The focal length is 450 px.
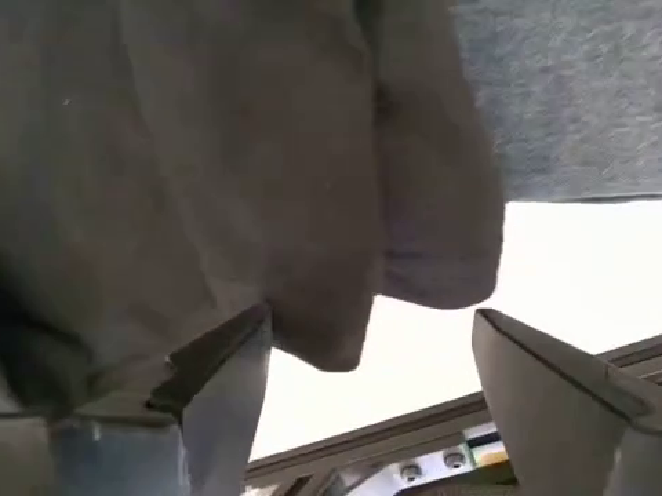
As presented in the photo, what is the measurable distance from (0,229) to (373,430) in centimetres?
17.3

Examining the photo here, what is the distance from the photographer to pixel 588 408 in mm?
64

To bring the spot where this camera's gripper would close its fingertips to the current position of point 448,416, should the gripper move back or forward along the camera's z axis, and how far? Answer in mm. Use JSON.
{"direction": "forward", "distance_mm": 89}

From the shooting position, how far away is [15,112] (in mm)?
140

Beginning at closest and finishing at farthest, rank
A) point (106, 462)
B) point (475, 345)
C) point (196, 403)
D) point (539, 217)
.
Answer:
point (106, 462) < point (196, 403) < point (475, 345) < point (539, 217)

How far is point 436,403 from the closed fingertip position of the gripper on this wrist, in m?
0.111

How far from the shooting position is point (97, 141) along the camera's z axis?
140mm

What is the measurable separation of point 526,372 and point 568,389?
1.2 centimetres

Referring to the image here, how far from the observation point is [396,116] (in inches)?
4.90

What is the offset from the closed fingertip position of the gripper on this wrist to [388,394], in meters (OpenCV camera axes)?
(0.016, 0.047, 0.090)

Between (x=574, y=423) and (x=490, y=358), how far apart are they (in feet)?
0.089

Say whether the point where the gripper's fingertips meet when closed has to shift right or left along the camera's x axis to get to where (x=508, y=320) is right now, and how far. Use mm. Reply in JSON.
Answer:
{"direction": "right", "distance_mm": 28}

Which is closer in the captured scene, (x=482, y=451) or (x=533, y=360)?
(x=533, y=360)

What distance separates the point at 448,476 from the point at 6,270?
203mm

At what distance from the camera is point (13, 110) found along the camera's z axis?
0.140 m

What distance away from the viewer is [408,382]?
196 millimetres

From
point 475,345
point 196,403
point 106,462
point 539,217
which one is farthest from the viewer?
point 539,217

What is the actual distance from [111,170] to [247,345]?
0.093 metres

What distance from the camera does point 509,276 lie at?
173mm

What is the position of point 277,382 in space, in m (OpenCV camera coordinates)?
(-0.024, 0.060, 0.200)

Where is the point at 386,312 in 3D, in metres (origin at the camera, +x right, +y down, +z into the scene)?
(0.023, 0.026, 0.182)

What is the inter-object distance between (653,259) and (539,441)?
0.130m

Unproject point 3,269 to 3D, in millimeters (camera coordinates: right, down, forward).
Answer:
(-121, 8, 163)

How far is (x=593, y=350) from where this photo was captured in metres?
0.186

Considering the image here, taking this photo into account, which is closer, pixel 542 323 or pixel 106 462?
pixel 106 462

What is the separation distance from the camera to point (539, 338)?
85 millimetres
